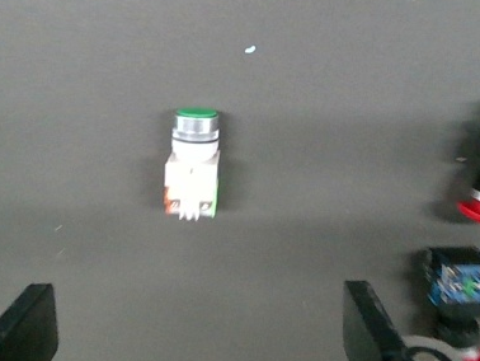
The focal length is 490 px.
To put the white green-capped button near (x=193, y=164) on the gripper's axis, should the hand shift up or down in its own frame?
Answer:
up
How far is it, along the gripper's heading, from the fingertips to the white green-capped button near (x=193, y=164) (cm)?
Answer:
12.4 cm
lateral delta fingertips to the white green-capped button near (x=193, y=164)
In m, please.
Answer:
left: 0.012 m
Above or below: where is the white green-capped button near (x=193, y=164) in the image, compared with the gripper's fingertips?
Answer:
above
